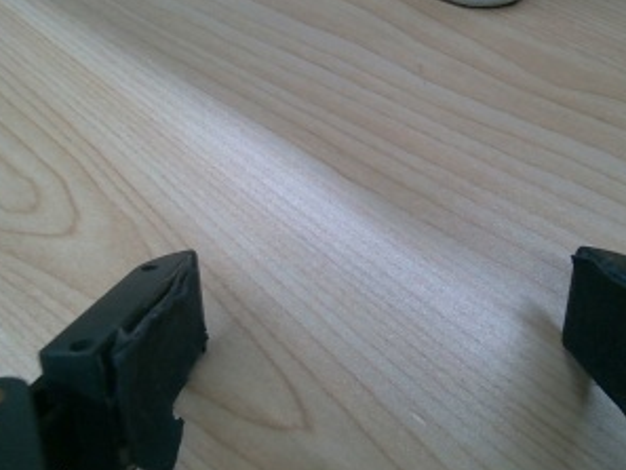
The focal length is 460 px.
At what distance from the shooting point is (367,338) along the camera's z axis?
10.4 cm

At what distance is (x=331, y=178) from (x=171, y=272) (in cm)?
5.8

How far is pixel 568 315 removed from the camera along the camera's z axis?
9.4cm

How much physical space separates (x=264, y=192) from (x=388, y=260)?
38 millimetres

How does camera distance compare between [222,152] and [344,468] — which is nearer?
[344,468]

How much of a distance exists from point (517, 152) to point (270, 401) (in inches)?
3.66

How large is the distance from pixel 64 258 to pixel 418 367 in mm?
91

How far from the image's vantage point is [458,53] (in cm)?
14.6

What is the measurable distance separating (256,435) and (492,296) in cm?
6.2

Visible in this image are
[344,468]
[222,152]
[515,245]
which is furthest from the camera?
[222,152]

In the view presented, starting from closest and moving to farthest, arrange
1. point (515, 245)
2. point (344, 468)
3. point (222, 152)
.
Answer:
point (344, 468) < point (515, 245) < point (222, 152)

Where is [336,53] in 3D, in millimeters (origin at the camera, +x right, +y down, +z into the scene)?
(8, -59, 149)

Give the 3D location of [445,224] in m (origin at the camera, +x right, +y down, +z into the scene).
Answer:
(0.034, -0.003, 0.116)

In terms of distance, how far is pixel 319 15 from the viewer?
0.16 m

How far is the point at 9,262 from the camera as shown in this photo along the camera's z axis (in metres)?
0.12

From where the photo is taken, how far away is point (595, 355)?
77mm

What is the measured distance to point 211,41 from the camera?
0.15 meters

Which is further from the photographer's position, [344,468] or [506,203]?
[506,203]

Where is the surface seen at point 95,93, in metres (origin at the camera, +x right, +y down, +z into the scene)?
(-0.066, -0.043, 0.146)

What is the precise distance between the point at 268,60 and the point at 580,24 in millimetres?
106

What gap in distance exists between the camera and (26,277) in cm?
11.7

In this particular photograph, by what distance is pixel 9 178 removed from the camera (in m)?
0.13

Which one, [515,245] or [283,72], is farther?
[283,72]
